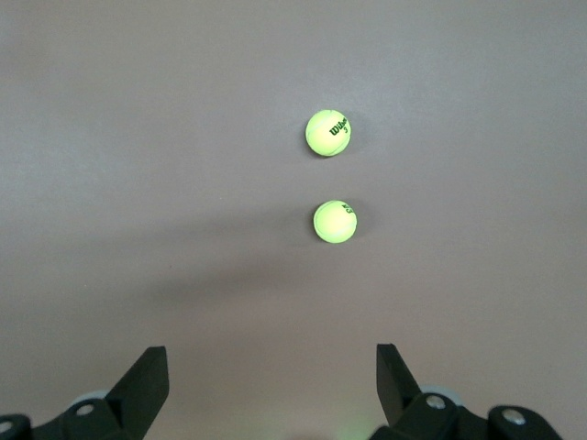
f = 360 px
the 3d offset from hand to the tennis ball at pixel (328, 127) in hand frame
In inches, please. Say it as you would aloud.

right two inches / up six inches / forward fourteen inches

